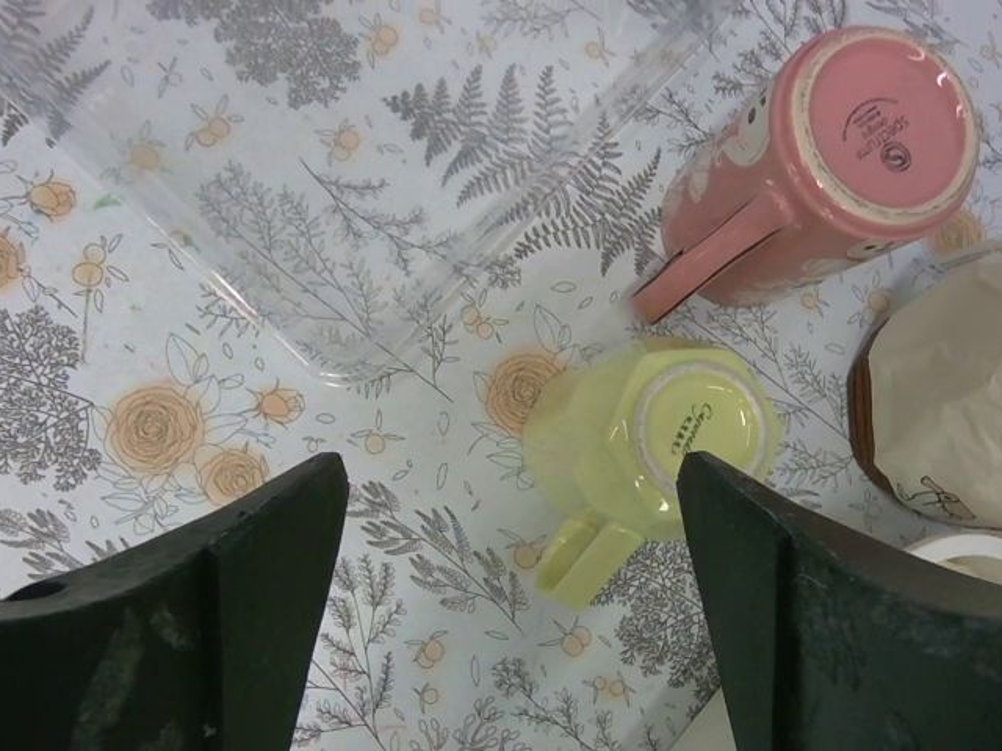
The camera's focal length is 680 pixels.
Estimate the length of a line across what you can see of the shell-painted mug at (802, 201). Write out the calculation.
Real span ~ 7.8 cm
Endpoints: (756, 92), (832, 272)
Span in the image = sqrt((832 - 756)**2 + (272 - 92)**2) = 195 px
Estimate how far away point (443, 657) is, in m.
0.312
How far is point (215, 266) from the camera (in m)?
0.316
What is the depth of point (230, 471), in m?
0.307
